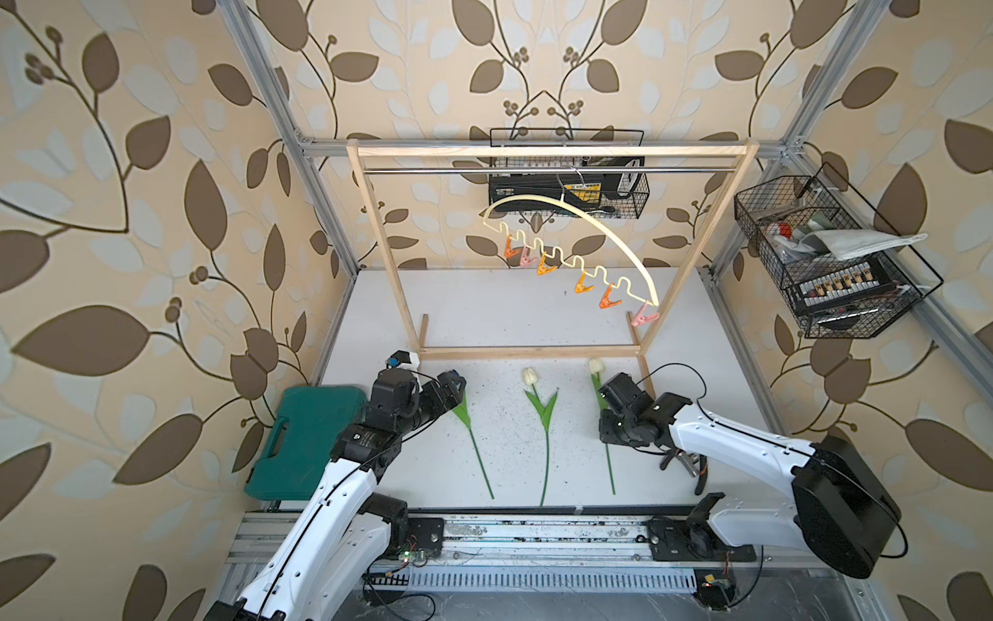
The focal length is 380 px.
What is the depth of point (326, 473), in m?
0.522
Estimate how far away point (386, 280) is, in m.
0.763
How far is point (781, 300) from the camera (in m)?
0.751
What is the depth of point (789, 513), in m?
0.500
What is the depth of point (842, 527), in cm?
41.1
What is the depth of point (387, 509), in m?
0.662
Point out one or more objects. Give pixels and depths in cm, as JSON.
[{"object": "connector box in basket", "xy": [813, 291], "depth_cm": 71.1}]
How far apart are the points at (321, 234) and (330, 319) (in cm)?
25.2
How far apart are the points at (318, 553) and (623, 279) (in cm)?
57.7
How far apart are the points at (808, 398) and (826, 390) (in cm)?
5.0
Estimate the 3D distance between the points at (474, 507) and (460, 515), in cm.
3.2
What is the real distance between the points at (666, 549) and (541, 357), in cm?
48.8
